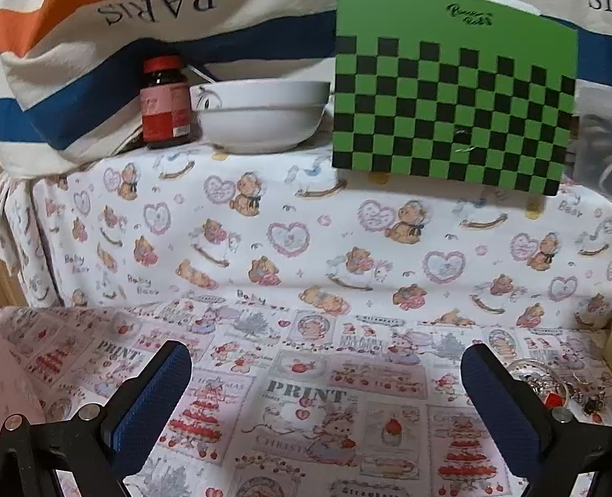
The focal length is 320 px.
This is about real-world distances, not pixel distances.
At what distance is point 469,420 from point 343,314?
14.8 centimetres

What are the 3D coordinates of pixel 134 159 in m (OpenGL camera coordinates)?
(-0.170, 0.088, -0.274)

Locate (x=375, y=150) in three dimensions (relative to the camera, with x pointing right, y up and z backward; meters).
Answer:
(0.045, 0.065, -0.199)

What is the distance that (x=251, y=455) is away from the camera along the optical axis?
0.156 metres

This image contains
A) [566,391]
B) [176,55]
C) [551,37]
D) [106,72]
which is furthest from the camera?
[176,55]

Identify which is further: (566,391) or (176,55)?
(176,55)

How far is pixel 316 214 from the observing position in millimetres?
250

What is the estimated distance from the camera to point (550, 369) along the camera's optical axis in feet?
0.660

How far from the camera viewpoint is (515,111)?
6.43 inches

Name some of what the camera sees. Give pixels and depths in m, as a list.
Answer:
- jewelry (554,386): 0.185 m
- green checkered tissue box (453,87): 0.168 m

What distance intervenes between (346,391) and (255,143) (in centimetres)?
19.6

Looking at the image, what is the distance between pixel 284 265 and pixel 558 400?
0.856 ft

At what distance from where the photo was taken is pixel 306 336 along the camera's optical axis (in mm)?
259

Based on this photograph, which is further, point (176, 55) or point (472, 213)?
point (176, 55)

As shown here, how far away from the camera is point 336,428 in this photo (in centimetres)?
17.4

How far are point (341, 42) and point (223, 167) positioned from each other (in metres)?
0.138

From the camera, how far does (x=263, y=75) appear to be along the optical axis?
0.326 metres

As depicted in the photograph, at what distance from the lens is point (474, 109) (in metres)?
0.171
